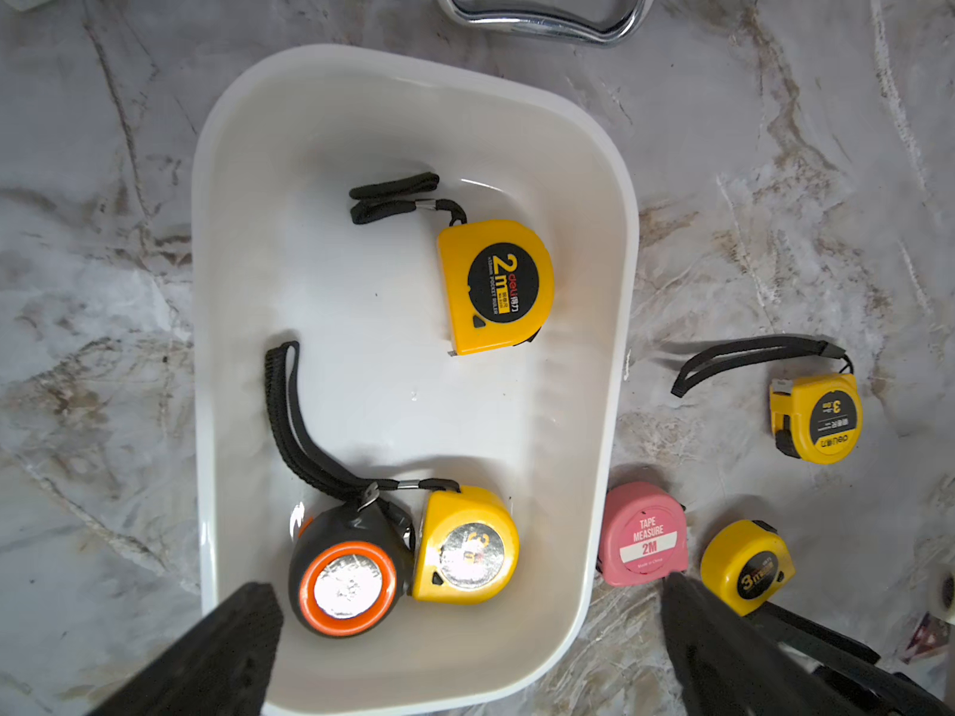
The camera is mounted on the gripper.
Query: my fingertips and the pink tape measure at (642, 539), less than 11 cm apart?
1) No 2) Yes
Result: 1)
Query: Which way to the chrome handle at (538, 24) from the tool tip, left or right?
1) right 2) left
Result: 1)
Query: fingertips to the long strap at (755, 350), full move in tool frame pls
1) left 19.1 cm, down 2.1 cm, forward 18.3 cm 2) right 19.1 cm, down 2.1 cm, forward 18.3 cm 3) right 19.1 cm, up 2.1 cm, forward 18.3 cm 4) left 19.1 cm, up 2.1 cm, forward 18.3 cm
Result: 2)
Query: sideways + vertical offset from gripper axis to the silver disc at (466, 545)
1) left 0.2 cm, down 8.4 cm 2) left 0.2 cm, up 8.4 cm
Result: 1)
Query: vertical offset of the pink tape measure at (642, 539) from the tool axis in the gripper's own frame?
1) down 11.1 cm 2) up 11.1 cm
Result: 1)
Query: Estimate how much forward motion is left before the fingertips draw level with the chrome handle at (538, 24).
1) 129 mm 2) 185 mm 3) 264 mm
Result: 2)
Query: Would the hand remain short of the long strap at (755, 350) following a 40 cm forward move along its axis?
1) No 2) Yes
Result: 1)
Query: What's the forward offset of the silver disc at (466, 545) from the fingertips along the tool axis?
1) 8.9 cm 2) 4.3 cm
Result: 1)
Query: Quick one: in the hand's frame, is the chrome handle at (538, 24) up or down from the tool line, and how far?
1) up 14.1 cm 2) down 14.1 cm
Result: 1)
